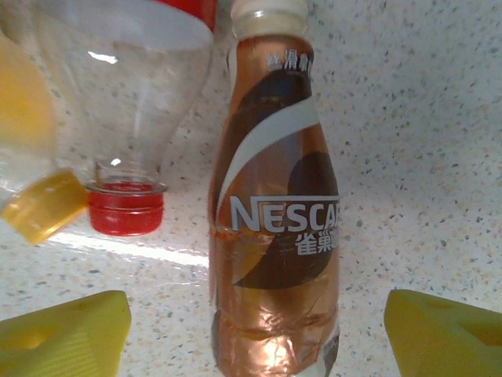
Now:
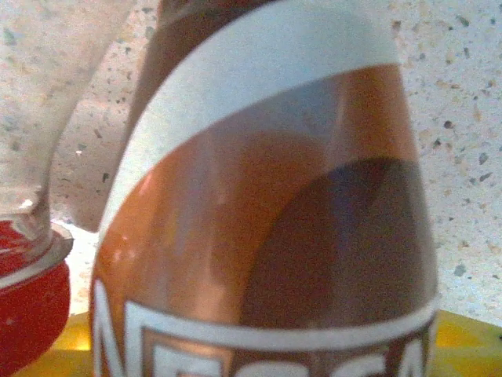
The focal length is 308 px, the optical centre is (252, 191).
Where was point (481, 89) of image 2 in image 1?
[362, 126]
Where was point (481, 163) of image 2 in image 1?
[365, 164]
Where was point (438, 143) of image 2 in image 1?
[342, 152]
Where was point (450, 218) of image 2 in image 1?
[352, 193]
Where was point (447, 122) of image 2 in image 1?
[346, 142]
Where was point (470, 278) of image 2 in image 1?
[365, 227]
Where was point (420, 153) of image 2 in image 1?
[333, 157]
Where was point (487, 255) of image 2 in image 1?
[373, 214]
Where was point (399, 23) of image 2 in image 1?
[320, 94]
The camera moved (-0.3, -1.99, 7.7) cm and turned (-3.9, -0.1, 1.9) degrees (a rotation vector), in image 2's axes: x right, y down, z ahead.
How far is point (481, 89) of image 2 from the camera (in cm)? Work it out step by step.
In image 1: (362, 126)
Lens distortion: small
Corrected for the turn = (362, 126) rotated by (3.9, 0.1, -1.9) degrees = (362, 100)
Disparity in x = 362 - 481 = -119 px
Pixels from centre = 362 - 252 = 110 px
Depth = (focal length * move right - pixels from centre * move ahead) / disparity = (308 * (-0.3) - 110 * 7.7) / (-119) = (-92.4 - 847) / (-119) = -939.4 / (-119) = 7.9 cm
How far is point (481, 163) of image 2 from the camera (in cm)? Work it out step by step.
In image 1: (365, 164)
Lens distortion: small
Corrected for the turn = (365, 164) rotated by (3.9, 0.1, -1.9) degrees = (365, 139)
Disparity in x = 365 - 481 = -116 px
Pixels from centre = 365 - 252 = 113 px
Depth = (focal length * move right - pixels from centre * move ahead) / disparity = (308 * (-0.3) - 113 * 7.7) / (-116) = (-92.4 - 870.1) / (-116) = -962.5 / (-116) = 8.3 cm
